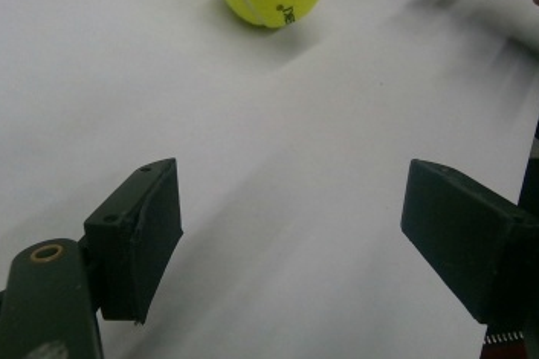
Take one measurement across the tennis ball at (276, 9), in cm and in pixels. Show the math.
True size ≈ 4.6 cm
Endpoints: (232, 9), (310, 9)
Size in pixels = 310 - 232 = 78 px
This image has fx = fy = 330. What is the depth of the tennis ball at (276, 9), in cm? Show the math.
Distance from the camera = focal length × true size / size in pixels = 330 × 4.6 / 78 = 19.5 cm
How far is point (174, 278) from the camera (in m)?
0.13
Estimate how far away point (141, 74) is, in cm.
17.0
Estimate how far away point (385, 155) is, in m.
0.19
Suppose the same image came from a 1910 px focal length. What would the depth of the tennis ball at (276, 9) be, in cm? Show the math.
Distance from the camera = focal length × true size / size in pixels = 1910 × 4.6 / 78 = 112.6 cm
